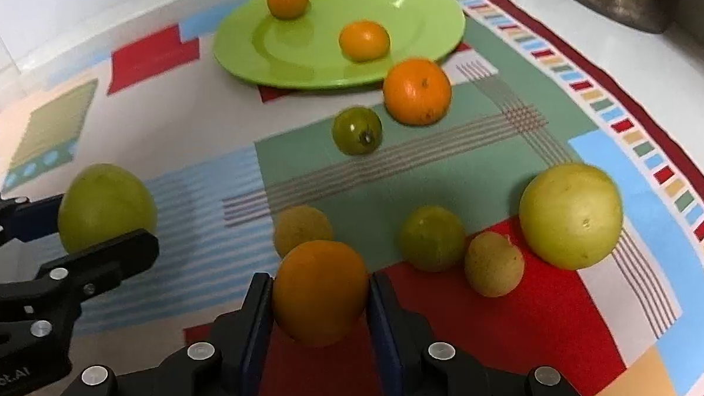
Along the camera's viewing axis, the green plate is 28.0 centimeters out.
The width across the small green fruit works out to 2.8 centimeters.
The real-world distance between the green plate @ (302, 57) and the apple @ (104, 202) is approximately 19.8 centimeters.
The apple and the small green fruit differ in depth, and the closer of them is the apple.
